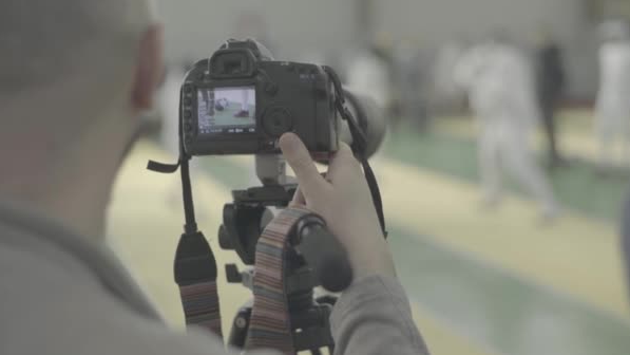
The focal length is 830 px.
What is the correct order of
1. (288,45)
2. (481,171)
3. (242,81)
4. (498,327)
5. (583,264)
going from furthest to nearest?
(288,45)
(481,171)
(583,264)
(498,327)
(242,81)

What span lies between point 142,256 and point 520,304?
207 centimetres

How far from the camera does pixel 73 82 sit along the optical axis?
605 millimetres

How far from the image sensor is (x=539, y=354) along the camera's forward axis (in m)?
3.85

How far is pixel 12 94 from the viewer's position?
0.59m

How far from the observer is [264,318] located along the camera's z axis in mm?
1007

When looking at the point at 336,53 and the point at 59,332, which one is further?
the point at 336,53

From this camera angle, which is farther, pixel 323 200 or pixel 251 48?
pixel 251 48

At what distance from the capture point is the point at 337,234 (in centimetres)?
90

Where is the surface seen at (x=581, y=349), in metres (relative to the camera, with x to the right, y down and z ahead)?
(1.27, 0.81, 3.94)

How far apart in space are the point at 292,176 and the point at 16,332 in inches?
26.9

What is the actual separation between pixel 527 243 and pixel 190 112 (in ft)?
17.0

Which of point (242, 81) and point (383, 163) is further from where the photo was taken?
point (383, 163)

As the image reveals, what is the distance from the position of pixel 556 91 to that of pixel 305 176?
932 cm

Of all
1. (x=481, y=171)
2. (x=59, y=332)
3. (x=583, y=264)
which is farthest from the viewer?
(x=481, y=171)

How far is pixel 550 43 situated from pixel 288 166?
9.29m

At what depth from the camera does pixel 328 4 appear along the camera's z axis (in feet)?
58.6

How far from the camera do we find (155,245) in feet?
15.7

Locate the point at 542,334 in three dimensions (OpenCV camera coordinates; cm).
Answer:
(113, 78, 413)

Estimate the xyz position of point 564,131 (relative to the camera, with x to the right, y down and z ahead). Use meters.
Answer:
(4.17, -0.77, 13.91)

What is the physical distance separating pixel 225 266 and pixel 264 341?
0.99 ft

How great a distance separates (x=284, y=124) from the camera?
1.09 metres

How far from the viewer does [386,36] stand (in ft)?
51.9
